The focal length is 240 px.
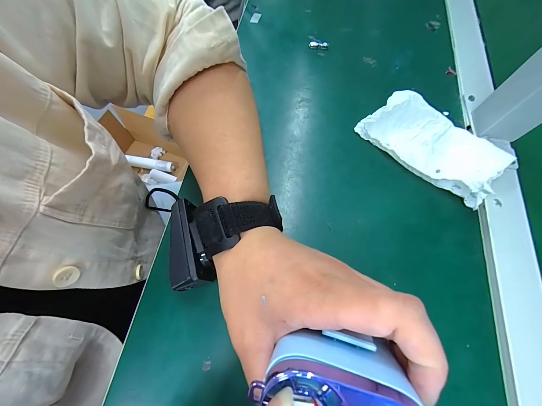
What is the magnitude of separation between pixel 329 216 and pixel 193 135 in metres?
0.14

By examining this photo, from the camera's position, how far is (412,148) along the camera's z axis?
258mm

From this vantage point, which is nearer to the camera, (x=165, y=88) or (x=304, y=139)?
(x=165, y=88)

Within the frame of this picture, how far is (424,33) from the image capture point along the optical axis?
1.130 feet

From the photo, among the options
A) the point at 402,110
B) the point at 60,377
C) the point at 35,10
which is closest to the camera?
the point at 35,10

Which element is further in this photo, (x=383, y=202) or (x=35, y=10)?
(x=383, y=202)

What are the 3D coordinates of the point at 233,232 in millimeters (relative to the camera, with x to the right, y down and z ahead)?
(-24, 19, 153)

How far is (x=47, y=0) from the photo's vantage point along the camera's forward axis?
15.0 cm

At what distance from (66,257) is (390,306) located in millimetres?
202

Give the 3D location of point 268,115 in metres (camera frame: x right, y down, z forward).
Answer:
(-0.002, -0.101, 0.282)

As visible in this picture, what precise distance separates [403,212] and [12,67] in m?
0.31

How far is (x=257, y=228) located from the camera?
6.28 inches

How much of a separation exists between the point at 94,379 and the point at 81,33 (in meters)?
0.31

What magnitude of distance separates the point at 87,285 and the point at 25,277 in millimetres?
42

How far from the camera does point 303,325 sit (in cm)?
11.8

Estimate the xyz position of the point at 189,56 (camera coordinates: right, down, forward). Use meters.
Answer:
(-0.064, -0.114, 0.188)

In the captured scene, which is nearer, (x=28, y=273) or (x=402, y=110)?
(x=28, y=273)

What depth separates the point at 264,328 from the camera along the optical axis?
127 mm

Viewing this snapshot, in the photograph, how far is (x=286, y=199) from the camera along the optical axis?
24.2cm

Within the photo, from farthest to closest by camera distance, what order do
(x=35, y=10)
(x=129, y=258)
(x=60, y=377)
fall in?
(x=129, y=258)
(x=60, y=377)
(x=35, y=10)

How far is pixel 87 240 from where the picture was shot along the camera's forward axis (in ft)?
0.57

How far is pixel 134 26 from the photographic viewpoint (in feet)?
0.61

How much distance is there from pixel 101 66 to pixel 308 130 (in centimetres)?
19.5
